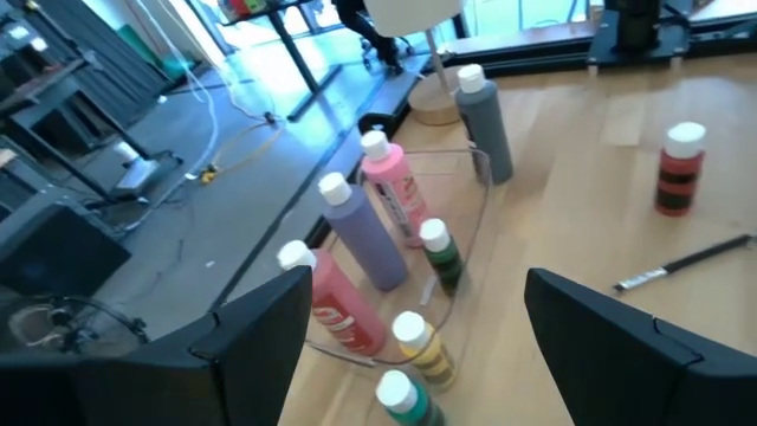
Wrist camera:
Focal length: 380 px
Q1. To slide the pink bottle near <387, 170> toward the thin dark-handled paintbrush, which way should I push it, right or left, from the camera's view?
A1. right

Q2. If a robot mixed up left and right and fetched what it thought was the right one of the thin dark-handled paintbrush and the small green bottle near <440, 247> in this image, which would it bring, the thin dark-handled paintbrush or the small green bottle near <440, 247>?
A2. the small green bottle

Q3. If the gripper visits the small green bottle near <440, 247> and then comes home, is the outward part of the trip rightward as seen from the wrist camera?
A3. yes

